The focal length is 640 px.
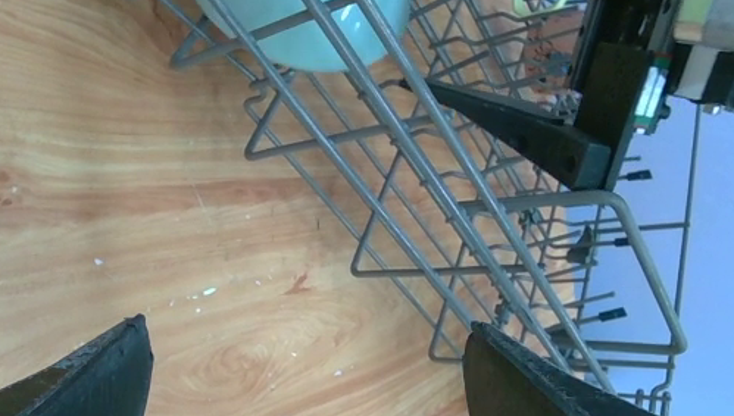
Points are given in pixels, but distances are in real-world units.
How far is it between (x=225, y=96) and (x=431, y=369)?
0.29m

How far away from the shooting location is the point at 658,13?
293mm

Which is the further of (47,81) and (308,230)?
(308,230)

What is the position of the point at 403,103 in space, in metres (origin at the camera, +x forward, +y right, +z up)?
(0.533, 0.028, 0.084)

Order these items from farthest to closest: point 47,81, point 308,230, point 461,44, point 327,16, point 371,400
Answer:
point 461,44 > point 371,400 > point 308,230 > point 47,81 > point 327,16

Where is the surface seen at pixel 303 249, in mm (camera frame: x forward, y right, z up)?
(416, -43, -28)

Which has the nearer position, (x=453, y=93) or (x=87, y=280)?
(x=87, y=280)

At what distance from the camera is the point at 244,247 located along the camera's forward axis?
0.38m

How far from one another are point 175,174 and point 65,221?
7.1 cm

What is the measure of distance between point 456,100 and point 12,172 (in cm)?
21.2

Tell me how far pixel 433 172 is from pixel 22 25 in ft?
0.65

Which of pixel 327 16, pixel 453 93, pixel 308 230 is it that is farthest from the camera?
pixel 308 230

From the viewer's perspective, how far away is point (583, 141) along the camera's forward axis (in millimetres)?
277

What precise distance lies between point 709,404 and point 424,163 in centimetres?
70.1

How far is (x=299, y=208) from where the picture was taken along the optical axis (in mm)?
418

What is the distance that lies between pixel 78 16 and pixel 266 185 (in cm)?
14.4

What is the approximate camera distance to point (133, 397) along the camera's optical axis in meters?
0.13

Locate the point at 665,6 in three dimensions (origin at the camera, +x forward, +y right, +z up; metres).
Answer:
(0.268, 0.117, 0.079)

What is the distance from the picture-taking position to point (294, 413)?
1.282 feet

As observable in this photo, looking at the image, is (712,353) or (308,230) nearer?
(308,230)

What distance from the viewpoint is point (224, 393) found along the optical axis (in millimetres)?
348

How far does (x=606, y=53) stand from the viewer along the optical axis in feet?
0.96

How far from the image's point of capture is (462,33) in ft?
1.99
